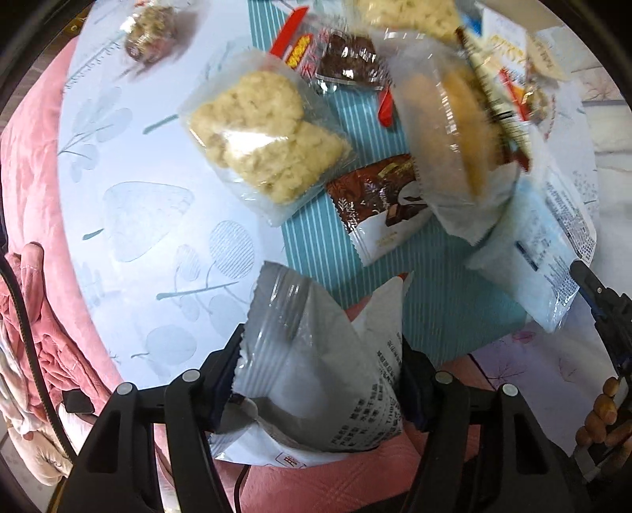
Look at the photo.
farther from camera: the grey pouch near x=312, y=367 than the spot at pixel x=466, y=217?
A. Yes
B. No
B

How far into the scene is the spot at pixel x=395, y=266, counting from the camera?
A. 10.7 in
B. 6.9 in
B

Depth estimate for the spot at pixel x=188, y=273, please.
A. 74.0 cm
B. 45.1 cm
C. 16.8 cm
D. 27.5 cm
C

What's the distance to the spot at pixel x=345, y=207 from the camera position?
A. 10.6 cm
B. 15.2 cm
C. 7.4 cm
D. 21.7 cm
B

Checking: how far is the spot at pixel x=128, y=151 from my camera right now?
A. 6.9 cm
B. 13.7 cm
B

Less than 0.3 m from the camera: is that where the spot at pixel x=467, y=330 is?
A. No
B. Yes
B

